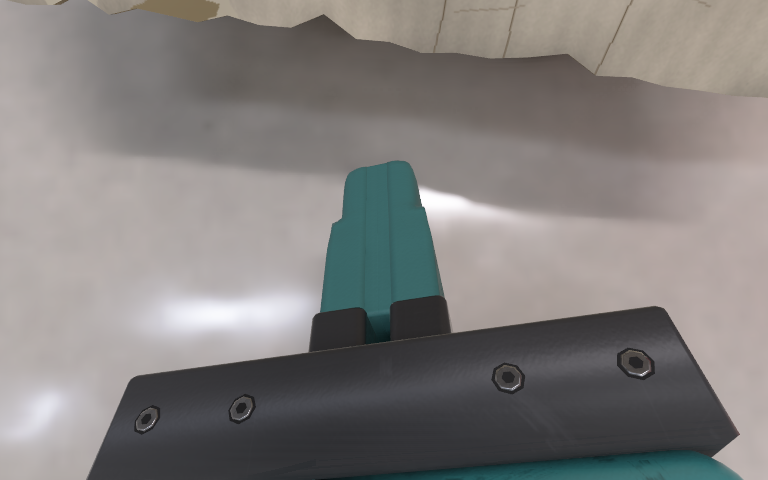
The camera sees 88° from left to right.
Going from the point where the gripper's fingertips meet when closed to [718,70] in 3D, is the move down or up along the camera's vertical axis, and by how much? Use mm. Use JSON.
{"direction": "up", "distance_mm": 37}

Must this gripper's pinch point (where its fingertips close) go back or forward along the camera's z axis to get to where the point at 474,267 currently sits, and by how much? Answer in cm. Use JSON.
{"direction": "forward", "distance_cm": 6.4}

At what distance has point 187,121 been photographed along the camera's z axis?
8.11 inches

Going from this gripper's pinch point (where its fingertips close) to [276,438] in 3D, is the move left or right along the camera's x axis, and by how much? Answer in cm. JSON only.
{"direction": "left", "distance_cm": 1.9}

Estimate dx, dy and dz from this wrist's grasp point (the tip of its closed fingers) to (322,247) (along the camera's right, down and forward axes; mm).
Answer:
(-33, 14, 67)

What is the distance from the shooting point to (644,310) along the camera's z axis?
0.062m

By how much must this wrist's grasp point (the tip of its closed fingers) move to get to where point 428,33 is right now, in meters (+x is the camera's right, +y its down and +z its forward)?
(0.011, -0.050, -0.015)

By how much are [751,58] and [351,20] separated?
4.35 inches

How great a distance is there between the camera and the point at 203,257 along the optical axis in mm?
198

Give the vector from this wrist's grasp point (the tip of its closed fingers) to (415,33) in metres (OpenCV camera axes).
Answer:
(0.007, -0.050, -0.015)

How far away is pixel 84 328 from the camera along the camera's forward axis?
19.5 cm

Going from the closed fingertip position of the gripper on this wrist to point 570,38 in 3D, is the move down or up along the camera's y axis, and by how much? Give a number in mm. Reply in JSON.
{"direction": "up", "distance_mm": 45}

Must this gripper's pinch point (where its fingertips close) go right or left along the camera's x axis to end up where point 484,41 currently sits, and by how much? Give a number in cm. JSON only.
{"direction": "right", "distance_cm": 2.6}

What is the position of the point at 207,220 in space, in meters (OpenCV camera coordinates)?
(-0.088, -0.010, 0.200)

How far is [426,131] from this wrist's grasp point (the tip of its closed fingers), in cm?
8.8

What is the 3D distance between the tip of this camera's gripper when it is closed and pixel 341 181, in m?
0.077

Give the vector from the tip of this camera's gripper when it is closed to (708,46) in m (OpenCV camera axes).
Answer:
(0.086, -0.043, -0.023)

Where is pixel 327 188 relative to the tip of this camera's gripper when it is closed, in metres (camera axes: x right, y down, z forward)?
(-0.031, -0.016, 0.070)
